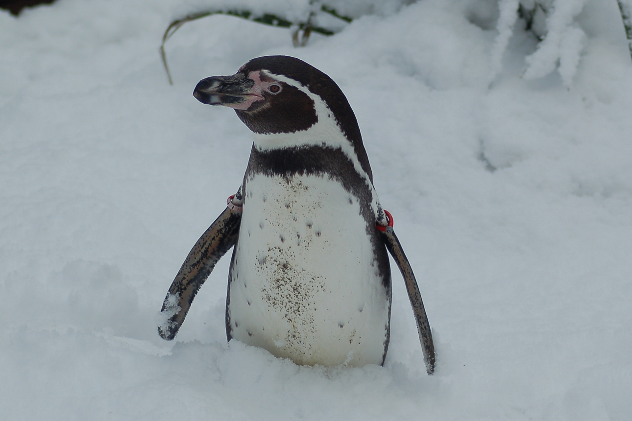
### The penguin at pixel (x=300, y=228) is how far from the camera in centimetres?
Around 110.8 centimetres

